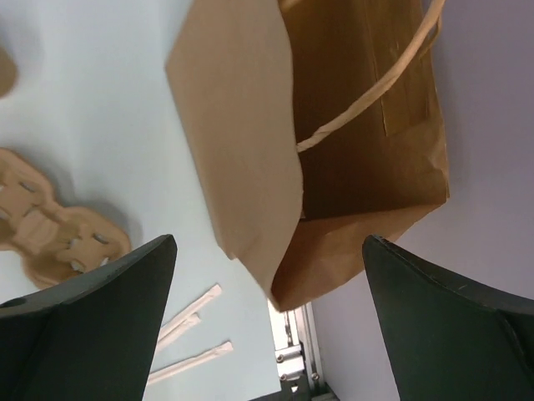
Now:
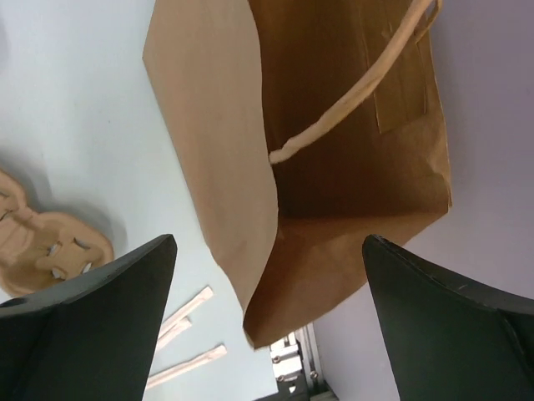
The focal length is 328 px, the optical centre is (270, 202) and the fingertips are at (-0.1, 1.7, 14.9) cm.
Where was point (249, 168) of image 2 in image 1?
[270, 159]
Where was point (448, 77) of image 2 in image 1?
[447, 87]
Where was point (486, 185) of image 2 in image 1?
[480, 181]
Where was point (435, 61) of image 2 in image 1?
[436, 73]
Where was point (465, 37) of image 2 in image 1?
[461, 53]
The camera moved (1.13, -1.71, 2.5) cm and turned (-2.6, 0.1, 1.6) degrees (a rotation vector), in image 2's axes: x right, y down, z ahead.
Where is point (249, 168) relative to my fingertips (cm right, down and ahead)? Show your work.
Same point in image 1: (270, 159)
Lens distortion: small
Corrected for the turn = (270, 159) rotated by (2.6, -0.1, -1.6) degrees = (268, 144)
Parallax in y = 144 - 168 = -24 px
Pixels from centre = 144 - 202 = -58 px
Depth = (focal length * move down - pixels from centre * move ahead) / parallax = (328 * (-1.71) - (-58) * 2.5) / (-24) = (-560.88 - (-145)) / (-24) = -415.88 / (-24) = 17.3 cm
Right of the camera = (x - centre x) * depth / focal length = (249 - 270) * 17.3 / 328 = -1.1 cm
Down from the camera = (y - centre y) * depth / focal length = (168 - 202) * 17.3 / 328 = -1.8 cm
Offset = (right, down, depth) - fingertips = (-1.1, -1.8, 17.3) - (-0.1, 1.7, 14.9) = (-1.0, -3.5, 2.4) cm
Between the fingers? no
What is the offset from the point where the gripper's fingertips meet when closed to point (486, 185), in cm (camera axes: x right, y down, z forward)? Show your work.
Same point in image 1: (480, 181)
Lens distortion: small
Corrected for the turn = (480, 181) rotated by (2.6, -0.1, -1.6) degrees = (479, 160)
Parallax in y = 160 - 185 = -25 px
Pixels from centre = 160 - 202 = -42 px
Depth = (focal length * move down - pixels from centre * move ahead) / parallax = (328 * (-1.71) - (-42) * 2.5) / (-25) = (-560.88 - (-105)) / (-25) = -455.88 / (-25) = 18.2 cm
Right of the camera = (x - centre x) * depth / focal length = (486 - 270) * 18.2 / 328 = 12.0 cm
Down from the camera = (y - centre y) * depth / focal length = (185 - 202) * 18.2 / 328 = -0.9 cm
Offset = (right, down, depth) - fingertips = (12.0, -0.9, 18.2) - (-0.1, 1.7, 14.9) = (12.1, -2.6, 3.3) cm
Between the fingers? no
